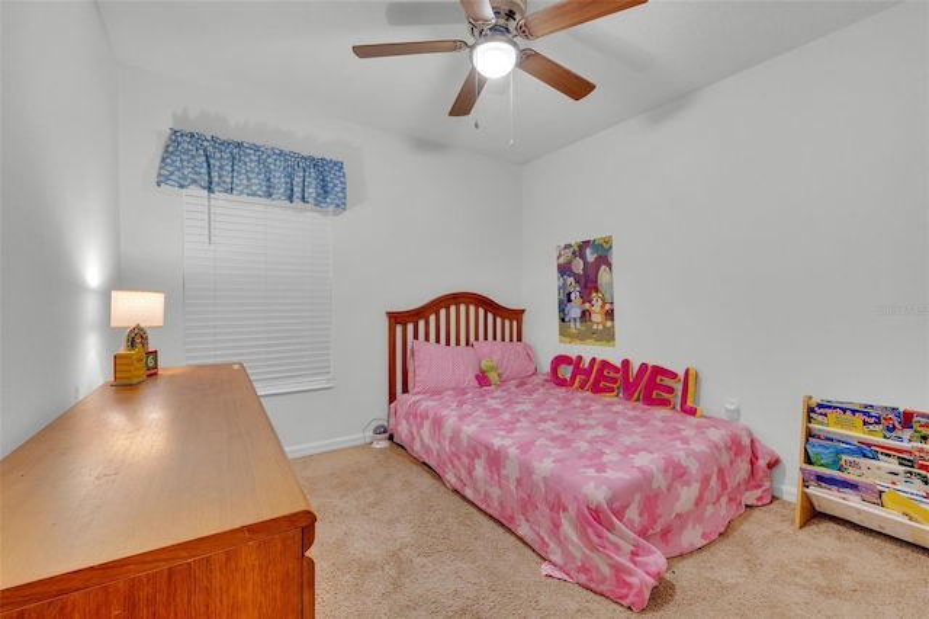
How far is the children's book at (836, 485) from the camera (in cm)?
199.2
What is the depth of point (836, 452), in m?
2.059
